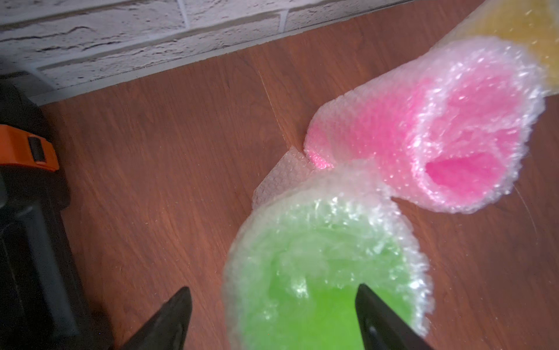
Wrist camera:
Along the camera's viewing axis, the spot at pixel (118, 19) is 8.6 in out.
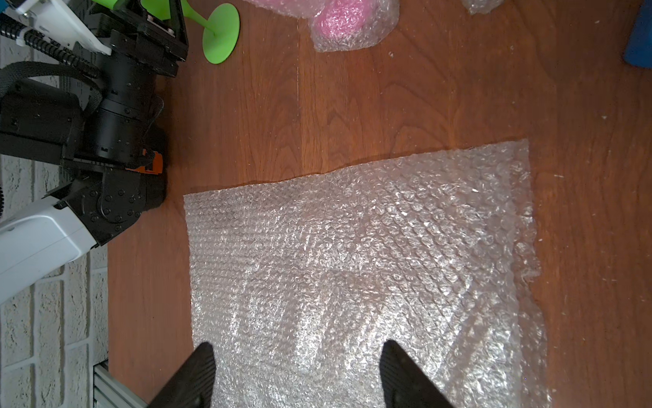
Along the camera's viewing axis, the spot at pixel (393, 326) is 9.4 in out.
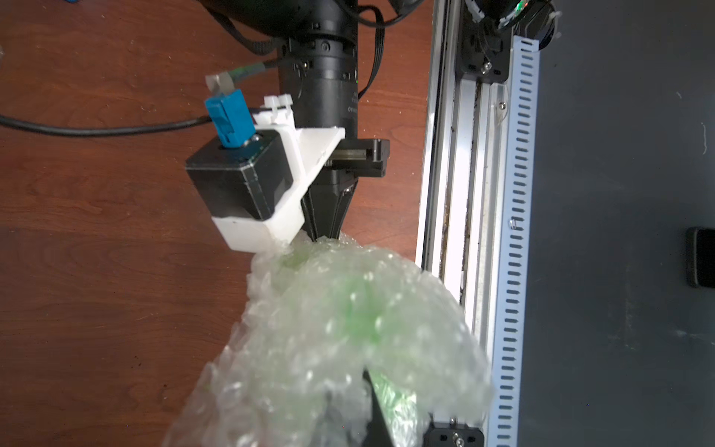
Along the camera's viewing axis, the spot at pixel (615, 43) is 14.3 in out.
